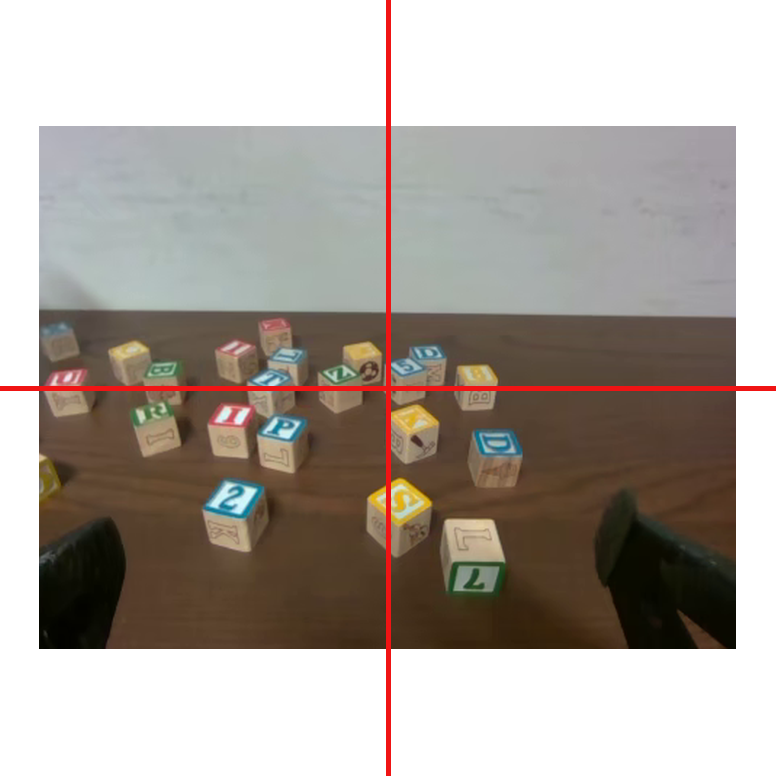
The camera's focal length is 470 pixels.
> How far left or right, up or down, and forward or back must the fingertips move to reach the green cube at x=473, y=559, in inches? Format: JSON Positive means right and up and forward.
{"right_in": 2.5, "up_in": -4.6, "forward_in": 4.7}
